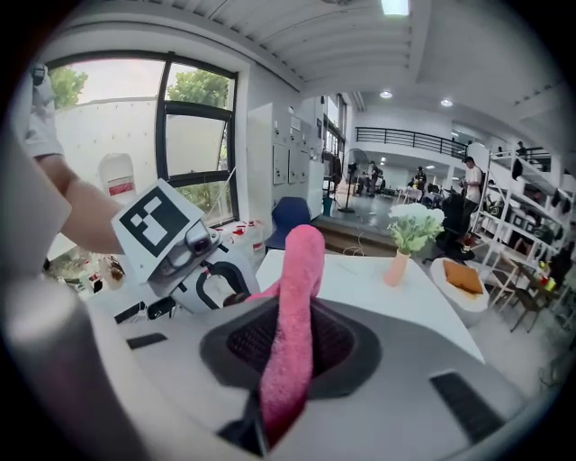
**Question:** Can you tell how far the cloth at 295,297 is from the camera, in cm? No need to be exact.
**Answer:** About 8 cm.

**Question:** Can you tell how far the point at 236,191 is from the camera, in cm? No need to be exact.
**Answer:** About 186 cm.

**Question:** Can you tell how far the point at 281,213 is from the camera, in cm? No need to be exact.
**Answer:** About 154 cm.

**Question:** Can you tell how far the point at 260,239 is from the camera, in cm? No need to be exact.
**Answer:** About 173 cm.

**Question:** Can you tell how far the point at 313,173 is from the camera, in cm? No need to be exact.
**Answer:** About 219 cm.

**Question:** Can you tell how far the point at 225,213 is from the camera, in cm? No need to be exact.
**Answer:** About 202 cm.

